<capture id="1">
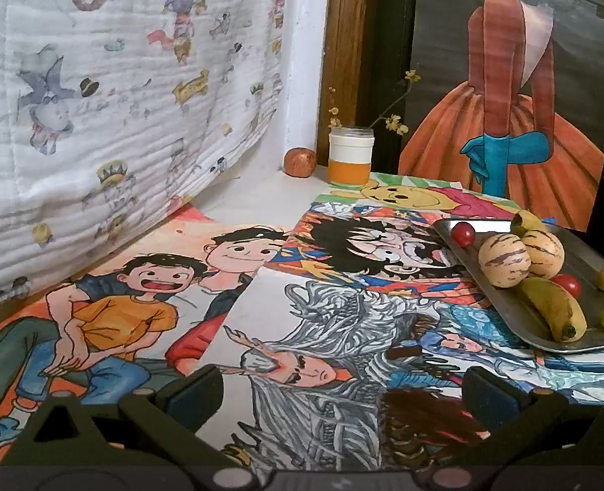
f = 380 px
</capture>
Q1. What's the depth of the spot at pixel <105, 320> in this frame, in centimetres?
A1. 23.1 cm.

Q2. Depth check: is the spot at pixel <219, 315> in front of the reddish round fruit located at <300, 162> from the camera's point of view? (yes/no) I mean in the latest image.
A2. Yes.

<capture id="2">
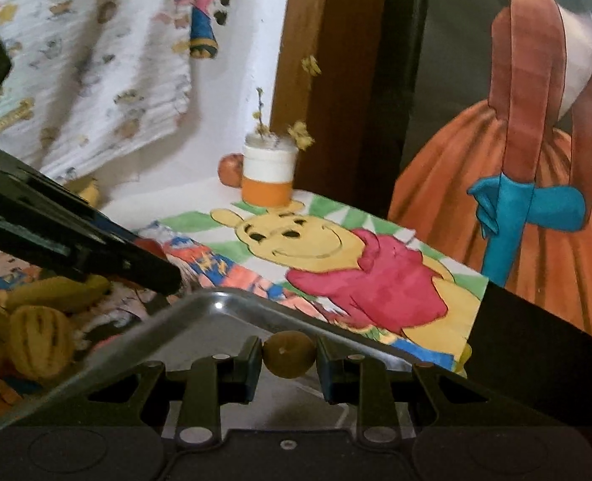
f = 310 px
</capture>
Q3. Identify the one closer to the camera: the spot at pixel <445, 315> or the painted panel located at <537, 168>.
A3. The spot at pixel <445, 315>.

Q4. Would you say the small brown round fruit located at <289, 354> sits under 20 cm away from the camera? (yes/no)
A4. Yes.

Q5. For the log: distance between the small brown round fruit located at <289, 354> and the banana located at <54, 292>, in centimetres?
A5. 19.9 cm.

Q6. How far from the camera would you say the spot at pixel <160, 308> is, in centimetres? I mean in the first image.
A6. 25.6 cm.

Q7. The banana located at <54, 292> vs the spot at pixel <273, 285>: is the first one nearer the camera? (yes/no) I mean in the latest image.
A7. Yes.

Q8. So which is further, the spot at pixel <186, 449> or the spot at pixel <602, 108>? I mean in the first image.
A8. The spot at pixel <602, 108>.

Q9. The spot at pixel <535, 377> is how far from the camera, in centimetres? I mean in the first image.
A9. 19.4 cm.

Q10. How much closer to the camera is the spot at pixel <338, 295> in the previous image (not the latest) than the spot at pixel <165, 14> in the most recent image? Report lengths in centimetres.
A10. 5.7 cm.

